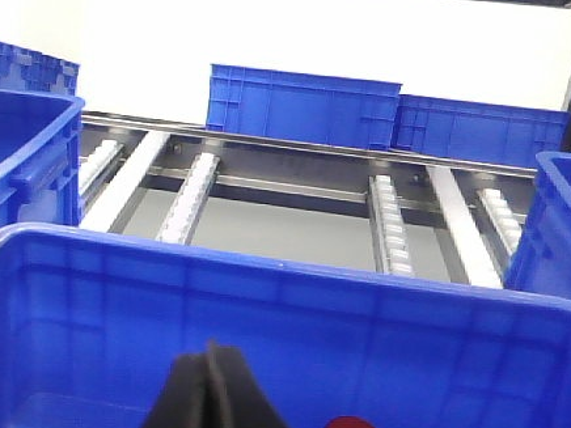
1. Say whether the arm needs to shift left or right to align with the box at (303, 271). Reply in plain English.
With the gripper as reference, the box at (303, 271) sits to the right.
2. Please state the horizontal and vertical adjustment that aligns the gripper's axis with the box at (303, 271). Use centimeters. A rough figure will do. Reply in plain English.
The in-plane displacement from the gripper axis to the box at (303, 271) amounts to 7 centimeters to the right and 12 centimeters down.
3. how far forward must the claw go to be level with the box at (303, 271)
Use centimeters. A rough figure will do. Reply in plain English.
Along the tool axis, the box at (303, 271) sits beyond the tool tip by 32 centimeters.
